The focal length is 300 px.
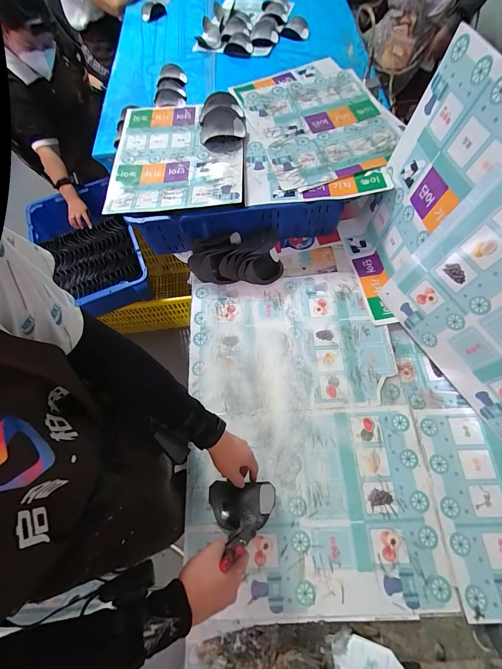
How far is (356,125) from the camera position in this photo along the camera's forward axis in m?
0.901

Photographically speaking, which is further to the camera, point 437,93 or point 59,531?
point 437,93

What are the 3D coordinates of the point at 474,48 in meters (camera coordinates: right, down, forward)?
(0.447, -0.573, 0.597)

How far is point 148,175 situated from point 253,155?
12.38 inches

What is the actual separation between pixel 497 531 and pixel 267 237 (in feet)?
2.816

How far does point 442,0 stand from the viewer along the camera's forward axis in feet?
5.415

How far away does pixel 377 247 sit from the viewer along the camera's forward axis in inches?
35.02

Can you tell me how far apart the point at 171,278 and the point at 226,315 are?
109.6cm

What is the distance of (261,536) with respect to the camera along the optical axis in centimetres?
63.4

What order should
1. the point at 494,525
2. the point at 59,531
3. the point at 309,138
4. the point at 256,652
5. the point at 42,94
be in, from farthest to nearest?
the point at 42,94, the point at 309,138, the point at 494,525, the point at 256,652, the point at 59,531

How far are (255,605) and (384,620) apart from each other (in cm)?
24.6

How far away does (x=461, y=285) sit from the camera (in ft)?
2.115

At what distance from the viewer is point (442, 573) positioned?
586 millimetres

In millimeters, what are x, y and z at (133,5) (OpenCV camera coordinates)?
(-656, -1838, 1661)

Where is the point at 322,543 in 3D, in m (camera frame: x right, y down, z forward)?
(0.149, 0.437, 0.623)

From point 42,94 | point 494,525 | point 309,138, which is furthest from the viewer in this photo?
point 42,94

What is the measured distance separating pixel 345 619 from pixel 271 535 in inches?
7.55

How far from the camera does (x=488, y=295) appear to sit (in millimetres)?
604

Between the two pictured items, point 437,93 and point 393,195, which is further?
point 393,195

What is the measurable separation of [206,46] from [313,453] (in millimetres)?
1843

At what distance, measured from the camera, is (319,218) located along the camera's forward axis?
0.891 meters

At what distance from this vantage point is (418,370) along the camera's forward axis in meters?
0.768

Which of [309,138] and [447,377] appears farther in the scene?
[309,138]
